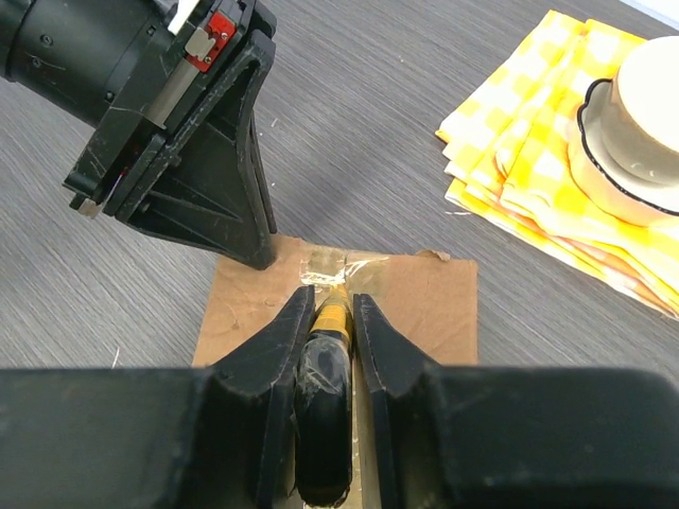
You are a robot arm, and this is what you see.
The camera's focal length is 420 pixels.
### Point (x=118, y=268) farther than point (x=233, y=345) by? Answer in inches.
4.5 inches.

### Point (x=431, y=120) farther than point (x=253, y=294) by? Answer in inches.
6.2 inches.

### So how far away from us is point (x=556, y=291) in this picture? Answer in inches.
12.7 inches.

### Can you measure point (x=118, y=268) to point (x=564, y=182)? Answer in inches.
14.6 inches.

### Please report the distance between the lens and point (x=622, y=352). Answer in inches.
12.0 inches.

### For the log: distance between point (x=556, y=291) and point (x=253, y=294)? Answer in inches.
9.3 inches.

